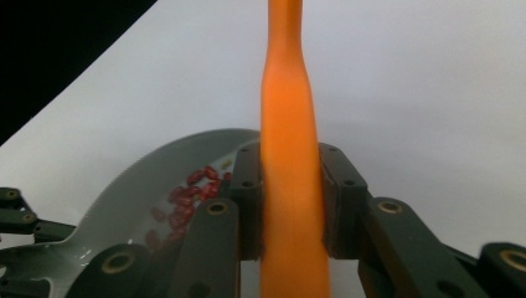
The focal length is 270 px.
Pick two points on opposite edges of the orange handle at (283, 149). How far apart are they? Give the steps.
True span ≈ 2.1 cm
Opposite edges: (261, 149), (318, 149)
Span in pixels = 318 − 261 = 57 px
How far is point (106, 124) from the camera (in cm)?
31.5
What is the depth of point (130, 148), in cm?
27.7
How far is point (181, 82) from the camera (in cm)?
31.6
